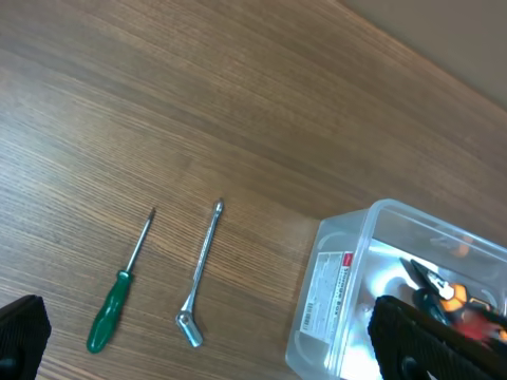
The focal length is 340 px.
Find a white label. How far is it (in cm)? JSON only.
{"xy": [318, 323], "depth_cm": 30.7}
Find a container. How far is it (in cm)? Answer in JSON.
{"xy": [341, 311], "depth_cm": 27.8}
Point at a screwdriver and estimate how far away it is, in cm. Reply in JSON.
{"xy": [104, 326], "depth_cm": 30.4}
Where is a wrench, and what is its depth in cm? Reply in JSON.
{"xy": [184, 317], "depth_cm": 32.6}
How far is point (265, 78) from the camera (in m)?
0.399
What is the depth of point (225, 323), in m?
0.344
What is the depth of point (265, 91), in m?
0.397
